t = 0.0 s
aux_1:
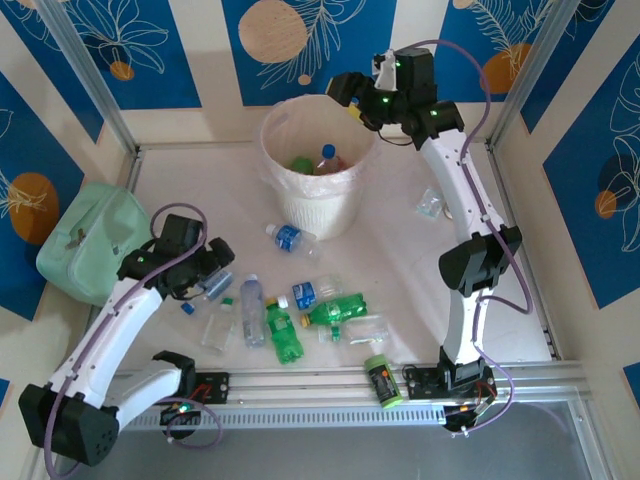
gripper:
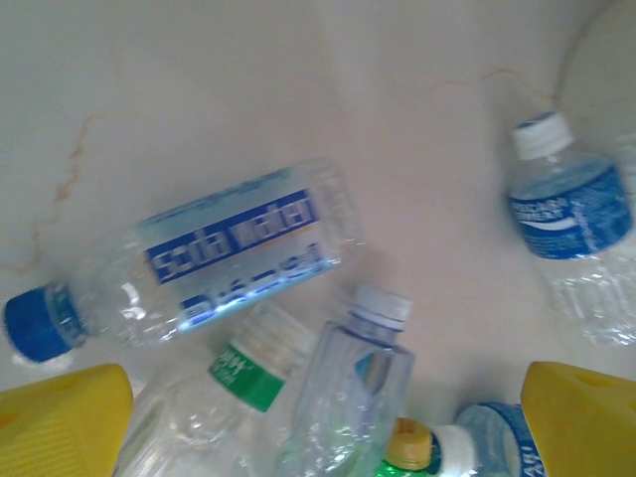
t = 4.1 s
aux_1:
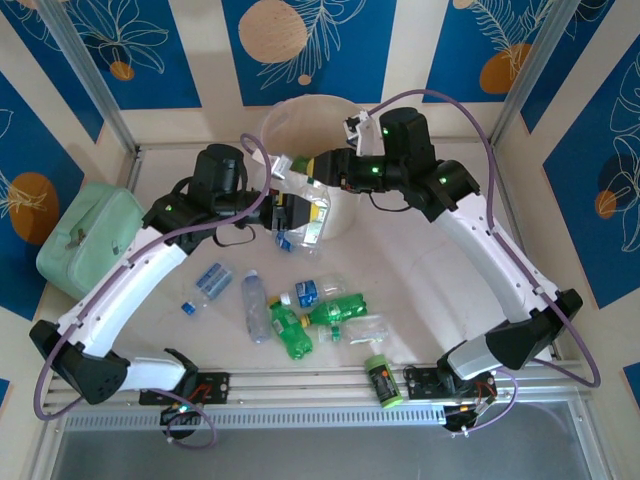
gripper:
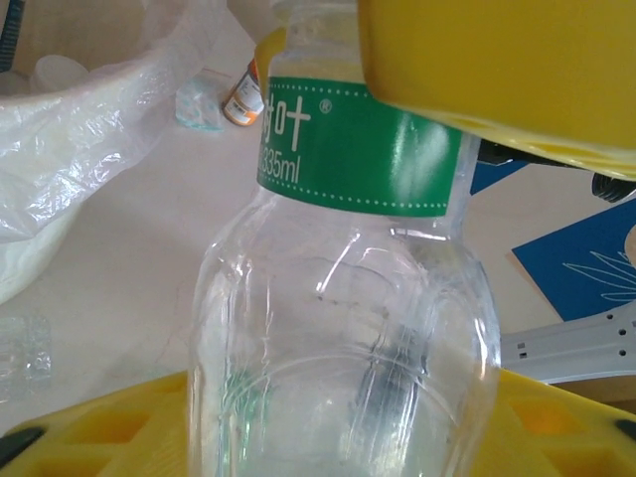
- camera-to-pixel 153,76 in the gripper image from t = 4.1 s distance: 15.8 cm
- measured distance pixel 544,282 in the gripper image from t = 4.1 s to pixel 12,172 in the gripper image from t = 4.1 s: 76.8 cm
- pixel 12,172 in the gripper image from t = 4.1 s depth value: 12.4 cm
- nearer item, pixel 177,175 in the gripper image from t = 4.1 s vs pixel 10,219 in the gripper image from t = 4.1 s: pixel 10,219 in the gripper image from t = 4.1 s
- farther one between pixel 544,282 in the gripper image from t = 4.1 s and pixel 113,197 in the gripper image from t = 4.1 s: pixel 544,282 in the gripper image from t = 4.1 s
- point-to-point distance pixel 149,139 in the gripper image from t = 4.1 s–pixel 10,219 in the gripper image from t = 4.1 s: 7.0 cm
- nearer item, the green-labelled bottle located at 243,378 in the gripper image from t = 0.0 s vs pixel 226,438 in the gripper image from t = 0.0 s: the green-labelled bottle located at 243,378 in the gripper image from t = 0.0 s
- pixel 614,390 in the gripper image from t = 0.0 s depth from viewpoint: 7.4 cm
